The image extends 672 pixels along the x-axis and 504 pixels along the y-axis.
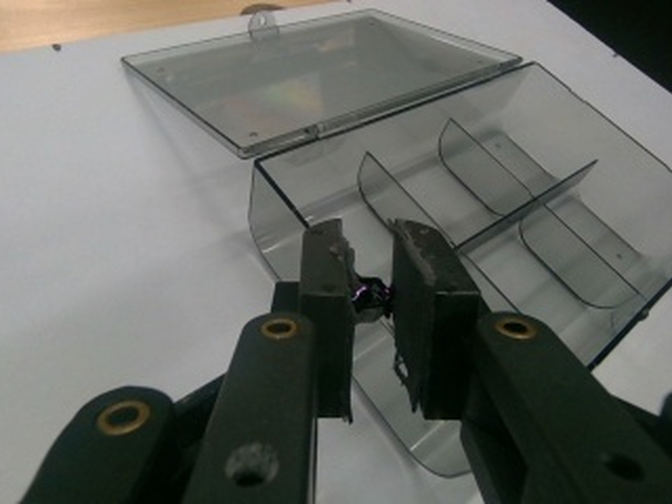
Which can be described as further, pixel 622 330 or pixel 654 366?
pixel 654 366

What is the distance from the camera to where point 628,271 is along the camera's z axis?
0.782ft

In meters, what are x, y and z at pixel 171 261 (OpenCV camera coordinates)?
(-0.066, 0.004, 0.181)

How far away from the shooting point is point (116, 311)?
0.16 m

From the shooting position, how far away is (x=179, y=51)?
0.828 feet

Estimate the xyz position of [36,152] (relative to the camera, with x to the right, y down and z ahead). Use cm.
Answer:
(-13.2, -4.4, 19.5)

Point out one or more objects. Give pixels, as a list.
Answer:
- box (507, 211)

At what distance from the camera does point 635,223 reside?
0.794 feet

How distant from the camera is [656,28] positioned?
398 mm

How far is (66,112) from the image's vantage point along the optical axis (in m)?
0.21

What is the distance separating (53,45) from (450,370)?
0.860ft

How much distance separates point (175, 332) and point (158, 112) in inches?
4.72

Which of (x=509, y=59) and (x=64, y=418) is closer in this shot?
(x=64, y=418)

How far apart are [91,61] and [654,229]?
0.30 metres

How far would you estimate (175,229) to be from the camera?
190 millimetres

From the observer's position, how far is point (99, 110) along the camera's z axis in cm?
21.7

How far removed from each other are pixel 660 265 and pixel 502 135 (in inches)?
4.33

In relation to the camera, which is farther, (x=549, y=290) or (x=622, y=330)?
(x=549, y=290)
